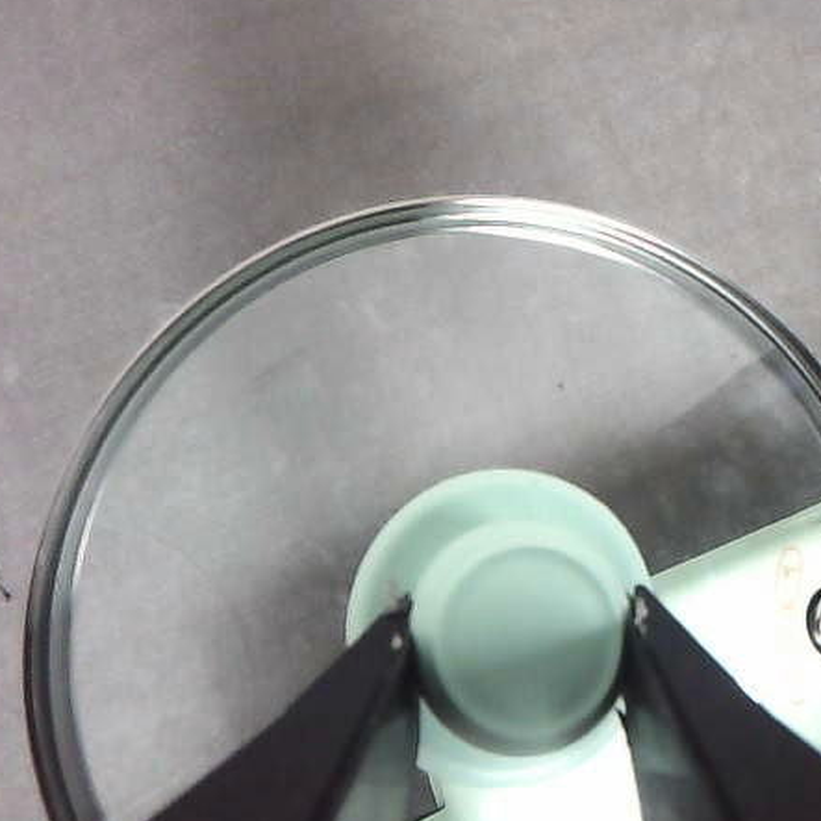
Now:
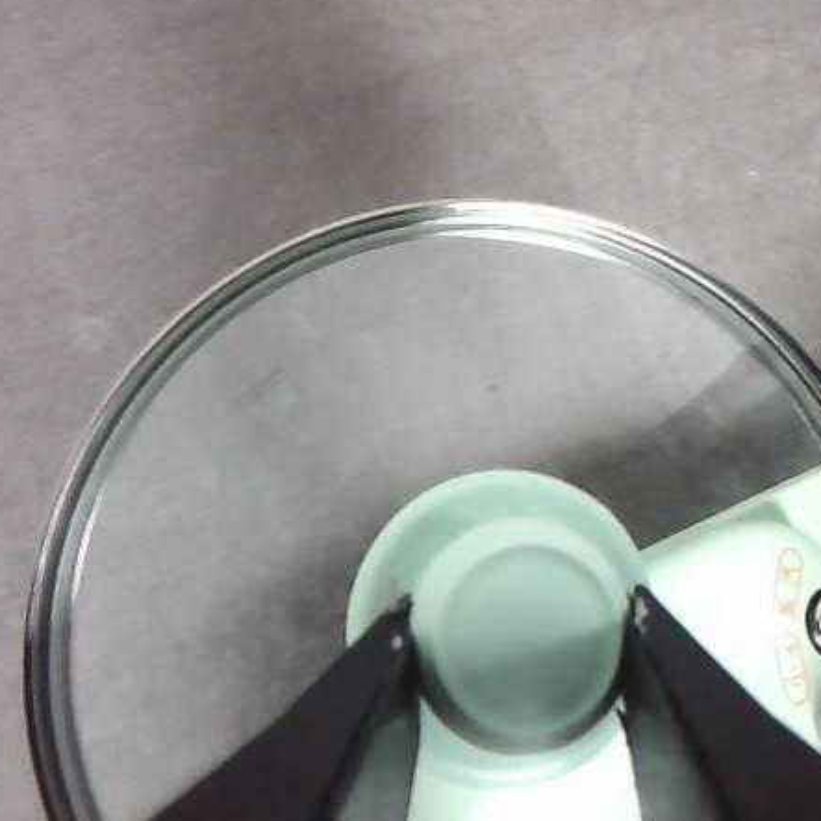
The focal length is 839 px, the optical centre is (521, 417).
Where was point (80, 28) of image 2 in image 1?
[162, 18]
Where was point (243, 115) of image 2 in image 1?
[320, 109]
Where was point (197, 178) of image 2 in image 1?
[274, 170]
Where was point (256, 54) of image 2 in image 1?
[334, 49]
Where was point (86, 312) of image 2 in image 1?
[163, 298]
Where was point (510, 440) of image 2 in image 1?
[574, 437]
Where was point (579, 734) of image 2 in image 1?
moved
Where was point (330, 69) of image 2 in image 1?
[406, 65]
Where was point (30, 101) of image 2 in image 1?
[112, 88]
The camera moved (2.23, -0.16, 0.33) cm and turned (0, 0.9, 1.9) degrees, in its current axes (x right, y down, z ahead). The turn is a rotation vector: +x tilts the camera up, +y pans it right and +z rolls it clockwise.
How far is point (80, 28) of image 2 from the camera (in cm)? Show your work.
Match in image 1: (162, 18)
Lens distortion: small
Corrected for the turn = (162, 18) rotated by (0, -0.9, -1.9) degrees = (133, 28)
Disparity in x = 133 − 80 = 53 px
Pixels from centre = 133 − 521 = -388 px
Depth = (focal length × move right − pixels from centre × move ahead) / disparity = (839 × 2.23 − (-388) × 0.33) / 53 = (1870.97 − (-128.04)) / 53 = 1999.01 / 53 = 37.7 cm
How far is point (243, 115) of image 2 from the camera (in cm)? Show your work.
Match in image 1: (320, 109)
Lens distortion: small
Corrected for the turn = (320, 109) rotated by (0, -0.9, -1.9) degrees = (296, 115)
Disparity in x = 296 − 243 = 53 px
Pixels from centre = 296 − 521 = -225 px
Depth = (focal length × move right − pixels from centre × move ahead) / disparity = (839 × 2.23 − (-225) × 0.33) / 53 = (1870.97 − (-74.25)) / 53 = 1945.22 / 53 = 36.7 cm
